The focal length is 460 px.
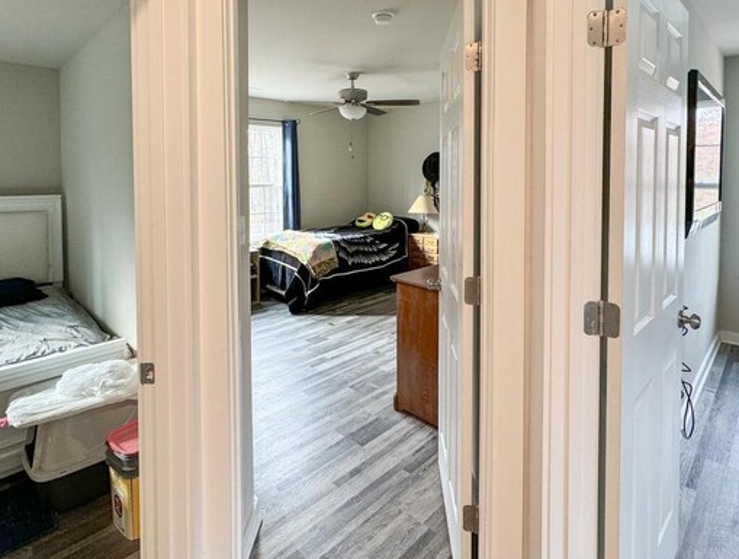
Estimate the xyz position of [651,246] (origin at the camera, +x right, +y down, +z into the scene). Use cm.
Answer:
(78, -9, 126)

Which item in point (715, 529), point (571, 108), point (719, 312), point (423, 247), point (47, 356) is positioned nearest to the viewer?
point (571, 108)

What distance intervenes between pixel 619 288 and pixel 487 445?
1.83ft

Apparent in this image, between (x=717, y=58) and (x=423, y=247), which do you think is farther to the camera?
(x=423, y=247)

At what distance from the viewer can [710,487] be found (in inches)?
85.0

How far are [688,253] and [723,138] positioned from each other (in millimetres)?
1545

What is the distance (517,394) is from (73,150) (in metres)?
3.52

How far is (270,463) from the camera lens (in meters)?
2.36

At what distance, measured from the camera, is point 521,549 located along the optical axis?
131 centimetres

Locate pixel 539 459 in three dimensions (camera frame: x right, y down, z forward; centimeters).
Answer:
(44, 46, 121)

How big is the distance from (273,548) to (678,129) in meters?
2.07

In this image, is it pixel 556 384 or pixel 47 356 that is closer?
pixel 556 384

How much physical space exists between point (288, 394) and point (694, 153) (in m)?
2.65

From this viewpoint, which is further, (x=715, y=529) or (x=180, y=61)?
(x=715, y=529)

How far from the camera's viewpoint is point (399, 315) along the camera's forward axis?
2.76m

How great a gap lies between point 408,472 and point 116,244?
2009 mm

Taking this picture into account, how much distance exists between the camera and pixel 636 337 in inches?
47.4

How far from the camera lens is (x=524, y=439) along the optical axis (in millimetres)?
1285

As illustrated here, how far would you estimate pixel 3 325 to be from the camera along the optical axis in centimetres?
275

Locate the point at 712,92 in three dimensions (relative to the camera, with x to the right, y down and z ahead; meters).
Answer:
(1.94, -1.06, 2.54)

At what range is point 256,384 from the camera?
3262 millimetres

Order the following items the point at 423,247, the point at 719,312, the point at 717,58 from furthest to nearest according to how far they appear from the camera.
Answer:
the point at 423,247, the point at 719,312, the point at 717,58

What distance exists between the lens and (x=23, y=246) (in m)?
3.48
